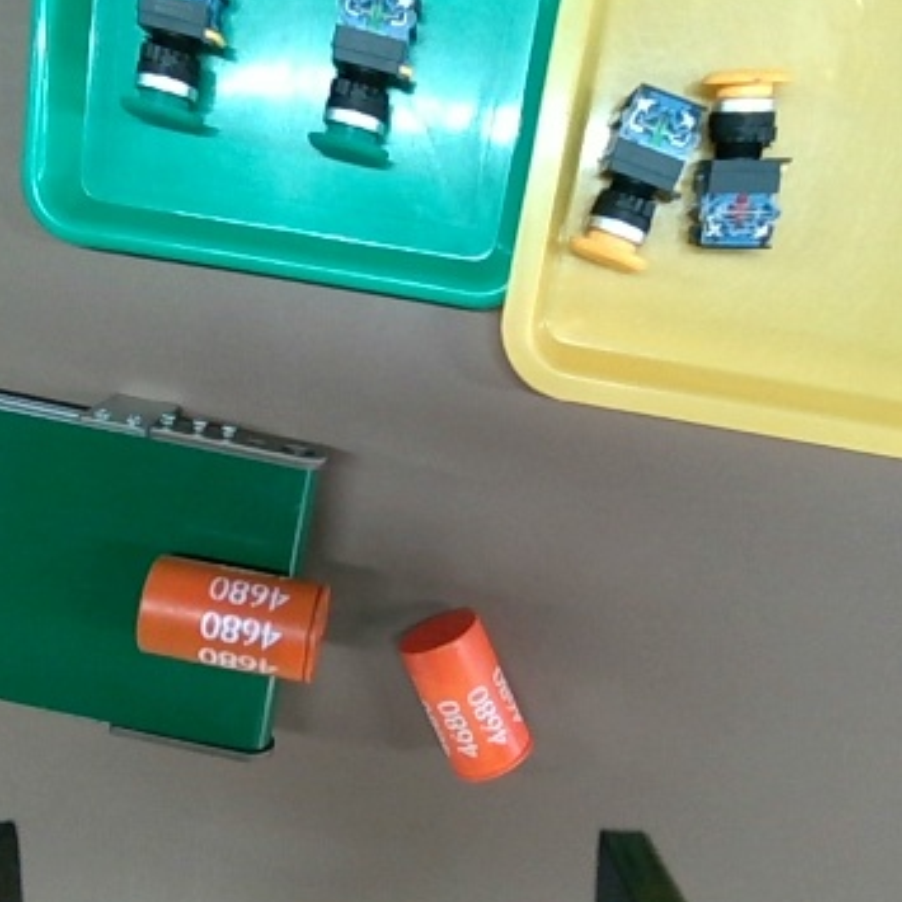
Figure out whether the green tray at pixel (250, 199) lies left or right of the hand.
left
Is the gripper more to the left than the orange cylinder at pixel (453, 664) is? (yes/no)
yes
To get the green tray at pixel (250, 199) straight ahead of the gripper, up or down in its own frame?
up
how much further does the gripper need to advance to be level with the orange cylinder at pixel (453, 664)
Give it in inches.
13.2 inches
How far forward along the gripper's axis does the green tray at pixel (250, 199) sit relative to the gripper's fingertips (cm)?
34.9 centimetres
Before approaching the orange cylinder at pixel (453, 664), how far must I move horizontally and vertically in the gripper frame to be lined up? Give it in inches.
2.0 inches to the right / 2.6 inches down
